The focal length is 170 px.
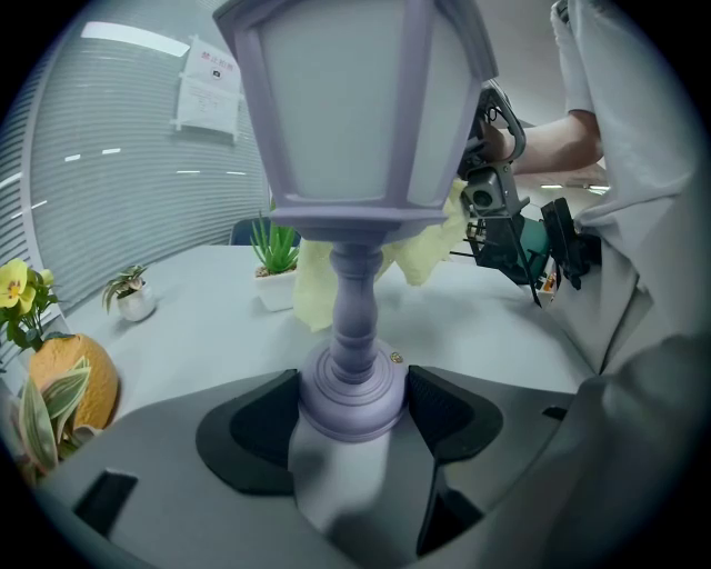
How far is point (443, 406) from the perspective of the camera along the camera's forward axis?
0.183 feet

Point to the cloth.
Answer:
[424,243]

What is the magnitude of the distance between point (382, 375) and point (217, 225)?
904 millimetres

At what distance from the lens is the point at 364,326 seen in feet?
0.217

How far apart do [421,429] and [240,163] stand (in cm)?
111.8

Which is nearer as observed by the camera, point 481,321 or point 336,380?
point 336,380

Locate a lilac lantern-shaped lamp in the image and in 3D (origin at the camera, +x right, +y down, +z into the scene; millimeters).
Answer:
(352, 167), at (-1, -24, 30)

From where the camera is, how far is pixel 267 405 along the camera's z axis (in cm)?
5.5

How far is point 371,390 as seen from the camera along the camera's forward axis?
8.3 centimetres

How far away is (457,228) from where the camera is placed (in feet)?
0.459

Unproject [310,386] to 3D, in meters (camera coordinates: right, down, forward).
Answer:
(-0.028, 0.062, 0.091)

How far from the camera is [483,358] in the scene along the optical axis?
0.125 metres

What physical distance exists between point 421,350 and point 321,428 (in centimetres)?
10.3

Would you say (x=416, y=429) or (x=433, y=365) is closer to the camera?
(x=416, y=429)

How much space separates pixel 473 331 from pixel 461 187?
14.6 cm

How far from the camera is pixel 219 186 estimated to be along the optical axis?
57.7 cm

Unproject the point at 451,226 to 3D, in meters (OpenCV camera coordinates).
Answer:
(0.086, -0.054, 0.135)

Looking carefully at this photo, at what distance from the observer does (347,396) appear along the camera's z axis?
8.0cm

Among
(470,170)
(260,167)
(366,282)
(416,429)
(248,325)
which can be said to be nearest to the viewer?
(366,282)
